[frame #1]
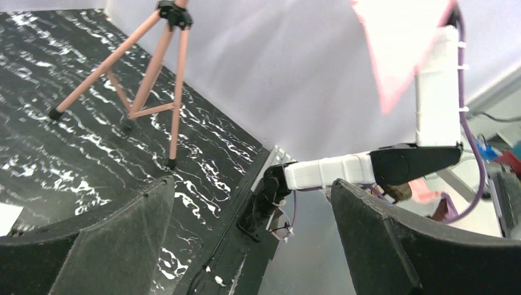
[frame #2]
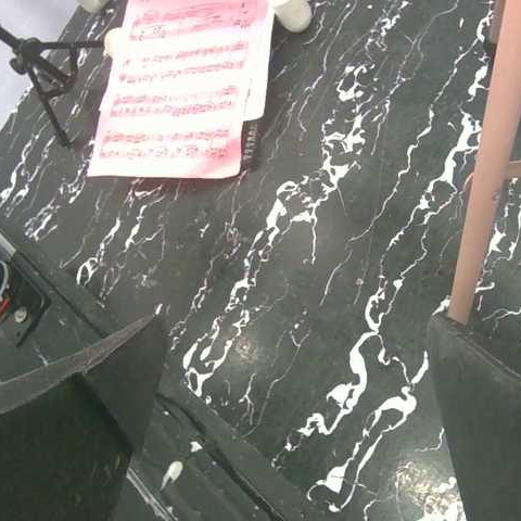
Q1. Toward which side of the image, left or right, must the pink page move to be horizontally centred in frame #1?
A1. left

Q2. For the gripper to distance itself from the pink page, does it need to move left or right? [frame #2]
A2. right

